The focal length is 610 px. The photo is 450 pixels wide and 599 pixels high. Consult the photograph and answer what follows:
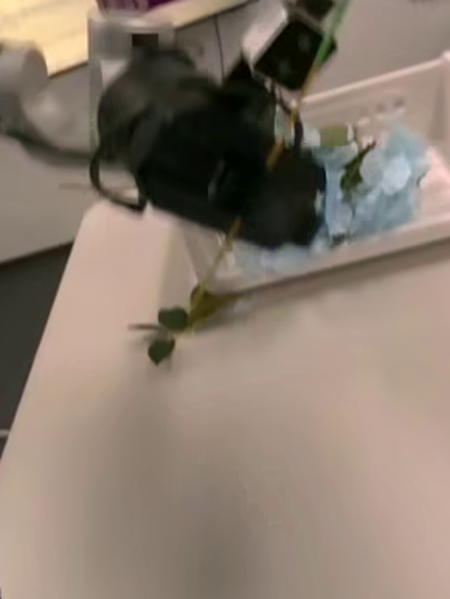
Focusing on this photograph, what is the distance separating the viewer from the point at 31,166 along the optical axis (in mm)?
2512

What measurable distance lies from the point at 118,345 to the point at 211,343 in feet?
0.374

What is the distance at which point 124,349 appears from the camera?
670 millimetres

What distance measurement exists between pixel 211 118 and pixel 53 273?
94.05 inches

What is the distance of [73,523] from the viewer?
1.649 feet

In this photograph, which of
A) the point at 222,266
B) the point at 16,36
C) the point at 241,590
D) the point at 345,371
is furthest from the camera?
the point at 16,36

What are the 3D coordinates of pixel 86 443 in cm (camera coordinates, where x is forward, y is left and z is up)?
(57.3, 12.6, -13.0)

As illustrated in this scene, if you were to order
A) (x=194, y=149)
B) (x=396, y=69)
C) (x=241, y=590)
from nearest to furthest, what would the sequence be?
(x=194, y=149), (x=241, y=590), (x=396, y=69)

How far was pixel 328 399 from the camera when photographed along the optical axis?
1.704 feet

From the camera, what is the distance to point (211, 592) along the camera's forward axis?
1.376ft

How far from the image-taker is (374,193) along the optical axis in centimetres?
60.8

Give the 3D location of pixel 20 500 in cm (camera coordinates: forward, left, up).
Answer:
(54.1, 17.3, -17.0)

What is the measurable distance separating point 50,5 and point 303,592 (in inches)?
71.86

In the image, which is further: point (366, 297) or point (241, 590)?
point (366, 297)

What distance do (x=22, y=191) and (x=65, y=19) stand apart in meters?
0.936

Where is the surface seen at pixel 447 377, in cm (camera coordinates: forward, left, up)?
(49.6, -18.1, -6.3)

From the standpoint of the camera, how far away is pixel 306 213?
0.331 m

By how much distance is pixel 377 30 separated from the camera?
2.176 m

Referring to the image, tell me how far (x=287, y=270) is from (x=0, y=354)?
1802 millimetres

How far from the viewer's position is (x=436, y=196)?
710 millimetres

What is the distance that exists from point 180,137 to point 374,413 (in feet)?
0.953

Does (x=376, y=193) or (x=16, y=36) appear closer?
(x=376, y=193)

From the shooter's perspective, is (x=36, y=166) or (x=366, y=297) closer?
(x=366, y=297)
